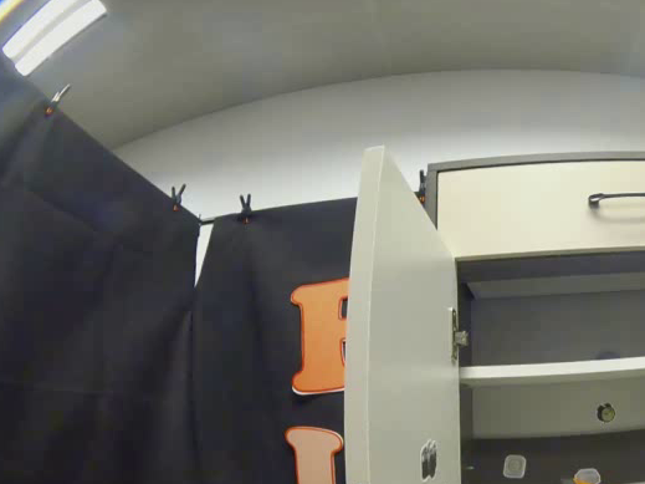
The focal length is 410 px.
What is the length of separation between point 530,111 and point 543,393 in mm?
1634

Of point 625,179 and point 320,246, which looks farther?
point 320,246

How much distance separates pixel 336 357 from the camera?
0.81 metres

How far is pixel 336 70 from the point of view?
6.821 ft

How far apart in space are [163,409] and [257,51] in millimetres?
1928

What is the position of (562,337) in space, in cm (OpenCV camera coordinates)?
(38.0, 17.0, 53.3)

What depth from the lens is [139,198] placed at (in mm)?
1214

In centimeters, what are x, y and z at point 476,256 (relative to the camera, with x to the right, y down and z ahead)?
(17.6, 1.7, 43.2)

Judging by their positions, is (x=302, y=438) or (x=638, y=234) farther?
(x=302, y=438)

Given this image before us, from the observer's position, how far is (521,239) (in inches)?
16.20

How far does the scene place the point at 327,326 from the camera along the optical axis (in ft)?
2.79

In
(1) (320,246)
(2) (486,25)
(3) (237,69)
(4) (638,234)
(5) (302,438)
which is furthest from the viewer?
(3) (237,69)

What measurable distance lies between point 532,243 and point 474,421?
365 mm

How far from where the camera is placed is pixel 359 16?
1688 mm

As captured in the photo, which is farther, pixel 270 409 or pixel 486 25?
pixel 486 25

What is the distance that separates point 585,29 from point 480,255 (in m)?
1.92

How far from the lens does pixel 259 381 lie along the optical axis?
0.88 m

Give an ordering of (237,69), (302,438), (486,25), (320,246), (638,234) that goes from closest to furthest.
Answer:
(638,234)
(302,438)
(320,246)
(486,25)
(237,69)

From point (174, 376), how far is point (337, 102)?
1649 mm

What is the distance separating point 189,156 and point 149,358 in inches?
64.19

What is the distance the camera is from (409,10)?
1.61 meters

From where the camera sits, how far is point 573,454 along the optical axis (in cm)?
44.2

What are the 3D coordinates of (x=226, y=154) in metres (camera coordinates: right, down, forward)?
(-0.547, -0.539, 2.106)
